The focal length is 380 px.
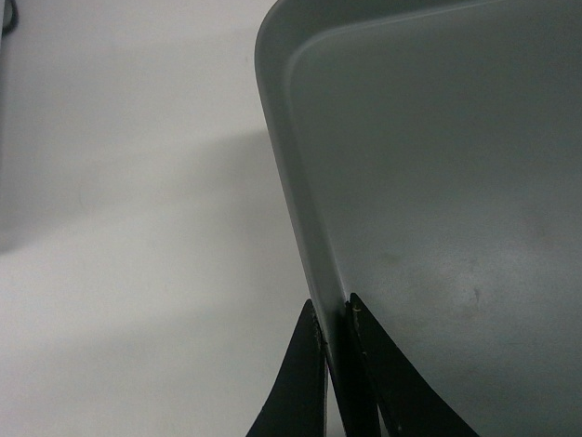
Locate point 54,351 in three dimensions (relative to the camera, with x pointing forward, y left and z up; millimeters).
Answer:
(171, 109, -61)

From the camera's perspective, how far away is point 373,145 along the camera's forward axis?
12.5cm

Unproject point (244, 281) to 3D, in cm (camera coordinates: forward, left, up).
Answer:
(18.1, 2.3, -3.0)

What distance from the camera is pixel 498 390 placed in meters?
0.096

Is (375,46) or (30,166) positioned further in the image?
(30,166)

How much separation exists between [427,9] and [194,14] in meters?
0.175

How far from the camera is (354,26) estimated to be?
0.144m

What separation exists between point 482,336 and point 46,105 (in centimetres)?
26.6

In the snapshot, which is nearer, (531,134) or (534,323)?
(534,323)

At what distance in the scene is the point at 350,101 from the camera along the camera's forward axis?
133mm

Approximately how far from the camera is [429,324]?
0.101m

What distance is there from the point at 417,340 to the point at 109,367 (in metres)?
0.139

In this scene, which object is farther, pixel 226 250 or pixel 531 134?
pixel 226 250

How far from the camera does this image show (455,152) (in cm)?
12.2

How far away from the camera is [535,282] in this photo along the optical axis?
104mm

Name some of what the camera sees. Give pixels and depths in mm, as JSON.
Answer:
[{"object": "tray", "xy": [439, 181], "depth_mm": 118}]

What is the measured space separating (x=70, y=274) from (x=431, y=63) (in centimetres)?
18.9

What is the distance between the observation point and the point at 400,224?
0.113 m
